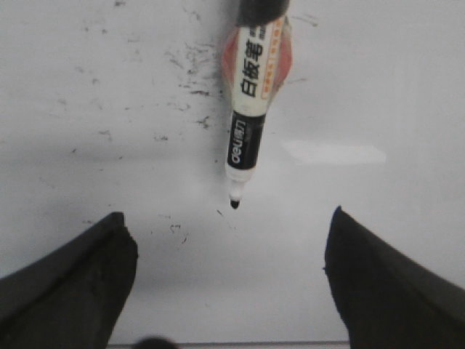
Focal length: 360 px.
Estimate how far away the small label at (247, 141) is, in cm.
16.1
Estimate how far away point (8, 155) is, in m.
0.190
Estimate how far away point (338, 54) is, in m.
0.158
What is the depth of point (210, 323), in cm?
29.6
